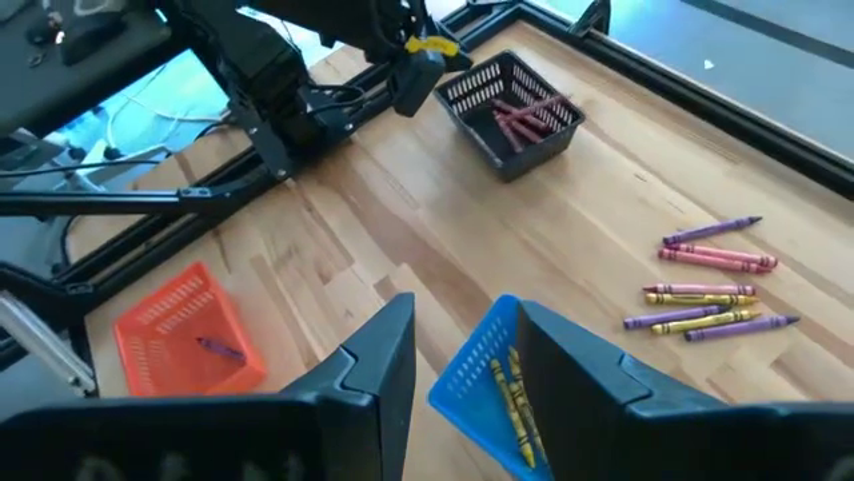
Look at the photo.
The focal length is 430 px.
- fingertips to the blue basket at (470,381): 30 cm.
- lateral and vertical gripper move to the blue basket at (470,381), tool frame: Right by 2 cm, down by 20 cm.
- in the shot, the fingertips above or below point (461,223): Below.
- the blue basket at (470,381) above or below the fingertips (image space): Below.
